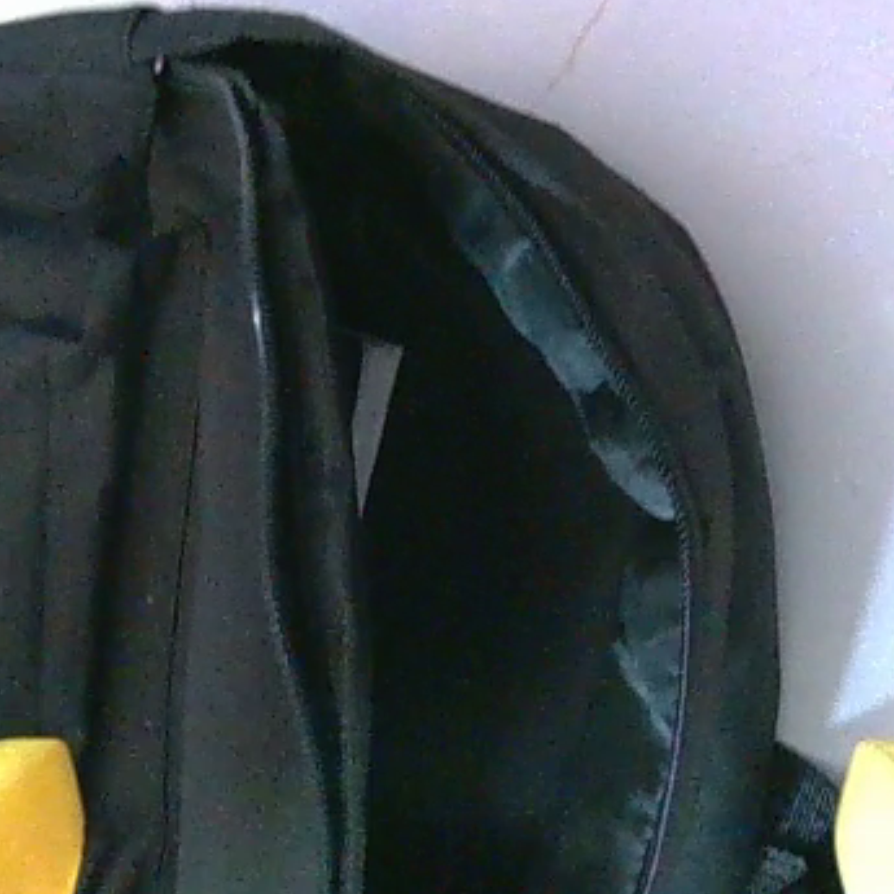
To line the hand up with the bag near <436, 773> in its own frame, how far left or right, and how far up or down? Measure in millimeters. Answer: 5 mm to the left, 139 mm down
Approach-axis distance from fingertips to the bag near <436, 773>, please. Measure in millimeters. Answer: Roughly 140 mm
